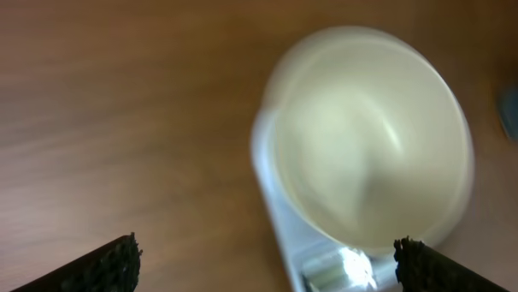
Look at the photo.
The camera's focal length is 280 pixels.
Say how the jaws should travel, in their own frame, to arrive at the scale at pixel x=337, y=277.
0.061 m right; 0.153 m down; 0.118 m forward
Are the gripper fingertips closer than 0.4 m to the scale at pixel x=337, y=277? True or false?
true
